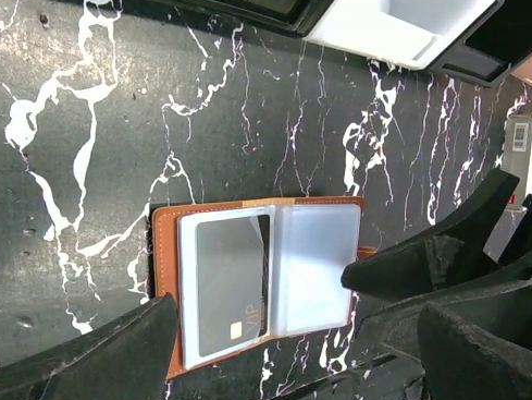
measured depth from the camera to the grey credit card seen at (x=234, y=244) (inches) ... 10.3
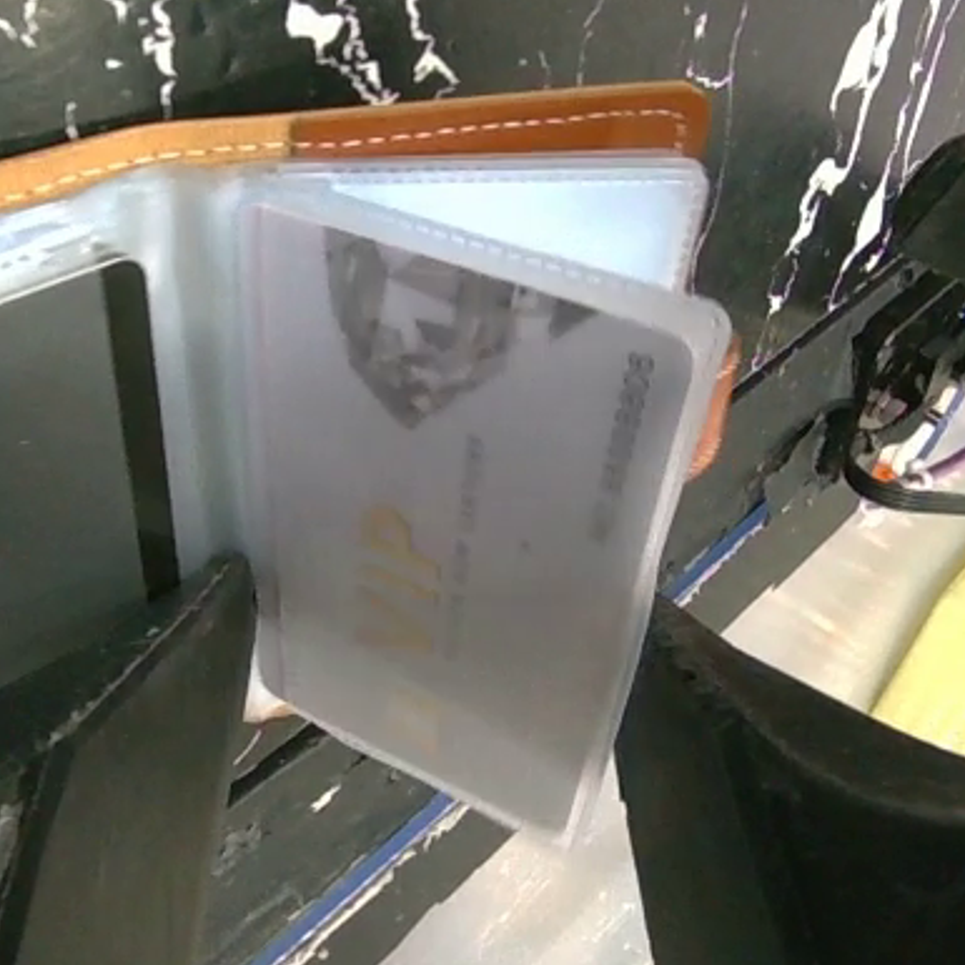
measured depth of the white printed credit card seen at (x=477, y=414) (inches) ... 4.2
